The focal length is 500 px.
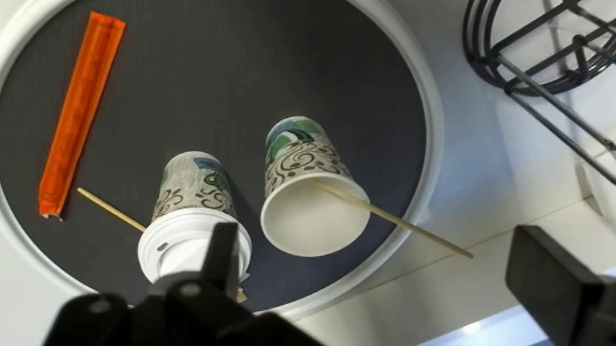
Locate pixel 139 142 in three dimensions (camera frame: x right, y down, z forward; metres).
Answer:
(-0.159, -0.029, 0.468)

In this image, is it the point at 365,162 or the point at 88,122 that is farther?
the point at 365,162

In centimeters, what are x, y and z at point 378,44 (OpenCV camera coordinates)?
(6.2, -11.3, 45.2)

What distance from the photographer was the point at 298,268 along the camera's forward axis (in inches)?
24.20

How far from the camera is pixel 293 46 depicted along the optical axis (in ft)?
1.44

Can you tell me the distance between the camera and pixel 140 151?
47.4 cm

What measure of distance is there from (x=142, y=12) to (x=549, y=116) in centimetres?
42.8

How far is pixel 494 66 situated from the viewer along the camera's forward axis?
0.48 meters

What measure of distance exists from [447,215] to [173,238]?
36.8 centimetres

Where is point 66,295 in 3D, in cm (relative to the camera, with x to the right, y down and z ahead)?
(-29.2, 14.9, 58.9)

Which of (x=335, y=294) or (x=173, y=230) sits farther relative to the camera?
(x=335, y=294)

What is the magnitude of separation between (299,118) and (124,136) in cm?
16.5

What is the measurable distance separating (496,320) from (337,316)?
7.82 inches

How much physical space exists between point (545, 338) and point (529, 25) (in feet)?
1.31

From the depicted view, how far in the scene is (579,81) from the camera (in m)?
0.50

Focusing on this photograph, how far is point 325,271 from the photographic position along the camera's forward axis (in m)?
0.63

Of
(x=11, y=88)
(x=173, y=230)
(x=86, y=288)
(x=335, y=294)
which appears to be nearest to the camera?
(x=173, y=230)

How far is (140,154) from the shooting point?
0.48 metres

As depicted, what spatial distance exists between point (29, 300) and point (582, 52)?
65.1cm

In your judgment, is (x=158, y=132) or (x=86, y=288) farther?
(x=86, y=288)

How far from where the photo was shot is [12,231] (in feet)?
1.60

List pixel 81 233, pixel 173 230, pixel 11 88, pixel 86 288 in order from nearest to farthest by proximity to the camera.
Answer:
1. pixel 173 230
2. pixel 11 88
3. pixel 81 233
4. pixel 86 288

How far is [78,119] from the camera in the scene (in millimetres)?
436
